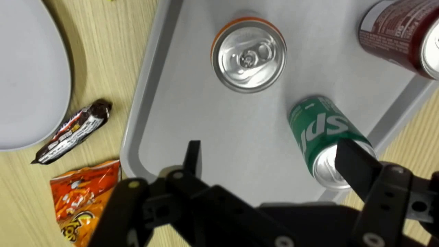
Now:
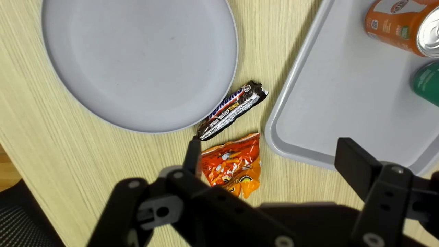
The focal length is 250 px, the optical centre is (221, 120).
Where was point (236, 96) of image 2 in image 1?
[77, 117]
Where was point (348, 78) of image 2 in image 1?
[213, 106]
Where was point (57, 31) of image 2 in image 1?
out of view
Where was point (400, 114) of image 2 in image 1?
[281, 154]
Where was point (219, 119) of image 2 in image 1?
[59, 141]
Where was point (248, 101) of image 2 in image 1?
[87, 123]
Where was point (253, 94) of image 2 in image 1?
[90, 116]
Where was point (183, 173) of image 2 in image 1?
on the gripper
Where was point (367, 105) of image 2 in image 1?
[240, 140]
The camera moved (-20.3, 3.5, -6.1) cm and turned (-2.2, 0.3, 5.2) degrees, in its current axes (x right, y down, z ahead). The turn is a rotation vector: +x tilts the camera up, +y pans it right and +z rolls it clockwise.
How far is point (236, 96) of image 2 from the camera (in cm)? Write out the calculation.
Same point in image 1: (77, 117)
Lens distortion: small
With the camera's turn undone = (77, 117) rotated by (2.2, -0.3, -5.2) degrees = (75, 121)
Parallax in x = 75 - 236 = -161 px
Pixels from centre = 75 - 221 = -146 px
Depth = (focal length * move right - pixels from centre * move ahead) / parallax = (250 * (-20.3) - (-146) * (-6.1)) / (-161) = (-5075 - 890.6) / (-161) = -5965.6 / (-161) = 37.1 cm
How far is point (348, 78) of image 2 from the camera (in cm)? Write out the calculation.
Same point in image 1: (213, 106)
Lens distortion: small
With the camera's turn undone = (213, 106) rotated by (2.2, -0.3, -5.2) degrees = (210, 97)
Parallax in x = 210 - 348 = -138 px
Pixels from centre = 210 - 221 = -11 px
Depth = (focal length * move right - pixels from centre * move ahead) / parallax = (250 * (-20.3) - (-11) * (-6.1)) / (-138) = (-5075 - 67.1) / (-138) = -5142.1 / (-138) = 37.3 cm
